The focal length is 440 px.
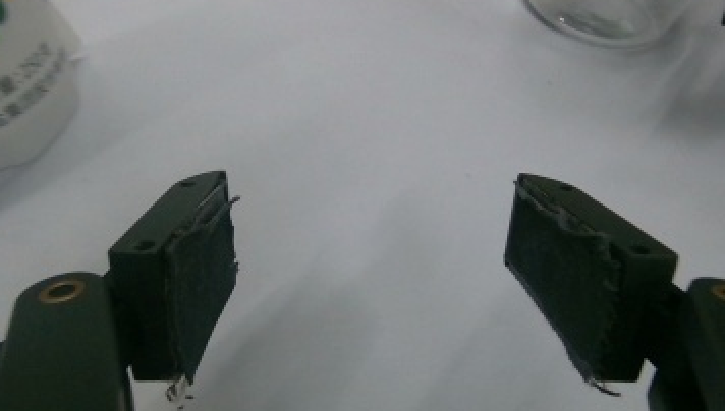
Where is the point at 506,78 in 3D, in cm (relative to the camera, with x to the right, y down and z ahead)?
(6.7, -6.0, 21.2)

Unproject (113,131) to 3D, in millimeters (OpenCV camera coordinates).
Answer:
(-93, -28, 160)

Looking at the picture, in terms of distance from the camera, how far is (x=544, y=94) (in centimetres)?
20.8

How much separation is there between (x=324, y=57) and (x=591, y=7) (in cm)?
16.3

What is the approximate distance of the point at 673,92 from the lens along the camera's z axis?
22.2 cm

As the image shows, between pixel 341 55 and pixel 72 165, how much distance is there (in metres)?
0.120

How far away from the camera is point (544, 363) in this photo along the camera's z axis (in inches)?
5.28

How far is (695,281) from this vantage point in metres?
0.070

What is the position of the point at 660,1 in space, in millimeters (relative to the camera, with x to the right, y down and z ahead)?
(178, -122, 273)

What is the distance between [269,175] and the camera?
159 mm

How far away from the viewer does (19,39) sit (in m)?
0.129

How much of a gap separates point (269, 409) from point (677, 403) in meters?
0.090

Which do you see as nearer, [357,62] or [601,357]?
[601,357]

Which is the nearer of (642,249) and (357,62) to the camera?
(642,249)

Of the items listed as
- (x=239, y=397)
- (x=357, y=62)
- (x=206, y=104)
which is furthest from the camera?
(x=357, y=62)

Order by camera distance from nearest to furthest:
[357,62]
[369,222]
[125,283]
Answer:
[125,283] < [369,222] < [357,62]

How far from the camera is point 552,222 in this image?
87 mm

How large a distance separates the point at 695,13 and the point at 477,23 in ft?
0.462

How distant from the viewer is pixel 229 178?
15.6cm

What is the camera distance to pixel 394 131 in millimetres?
181

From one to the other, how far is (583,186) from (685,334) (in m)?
0.124

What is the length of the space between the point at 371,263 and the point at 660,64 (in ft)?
0.648

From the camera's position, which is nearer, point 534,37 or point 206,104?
point 206,104
